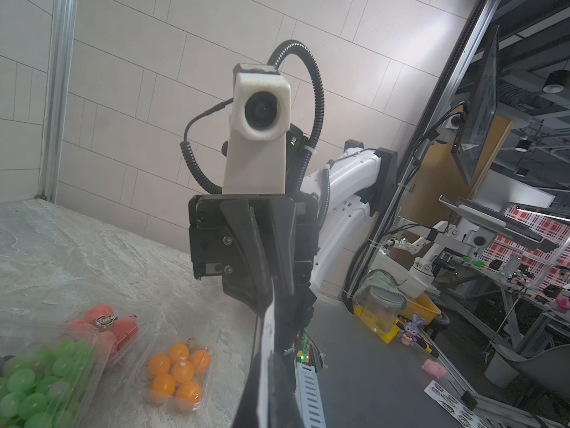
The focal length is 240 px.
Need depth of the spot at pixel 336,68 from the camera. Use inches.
25.3 inches.
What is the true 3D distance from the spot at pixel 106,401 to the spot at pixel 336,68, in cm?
76.2 centimeters.
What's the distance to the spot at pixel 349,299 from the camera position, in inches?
28.6 inches.
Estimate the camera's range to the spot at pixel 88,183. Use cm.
69.5 centimeters.
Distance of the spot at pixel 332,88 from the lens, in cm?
65.2 centimeters.
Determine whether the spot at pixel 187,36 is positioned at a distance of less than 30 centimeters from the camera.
No.
